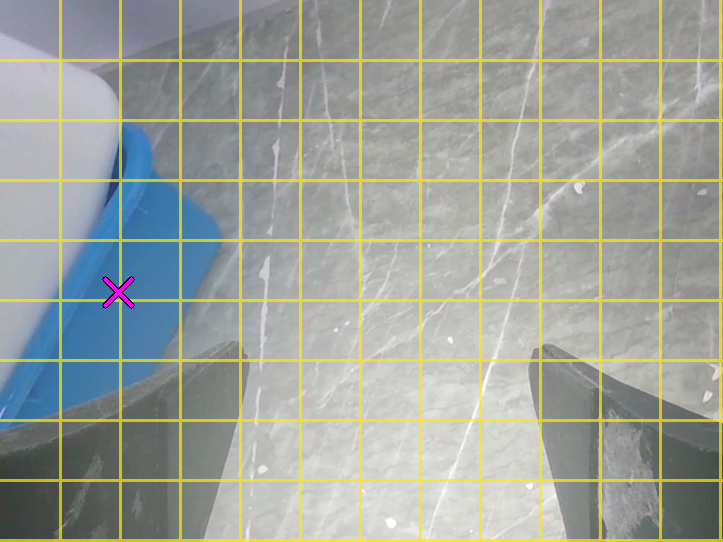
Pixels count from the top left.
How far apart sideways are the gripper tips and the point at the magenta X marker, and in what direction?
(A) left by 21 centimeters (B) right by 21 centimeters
A
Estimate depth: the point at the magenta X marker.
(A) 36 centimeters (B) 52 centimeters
A
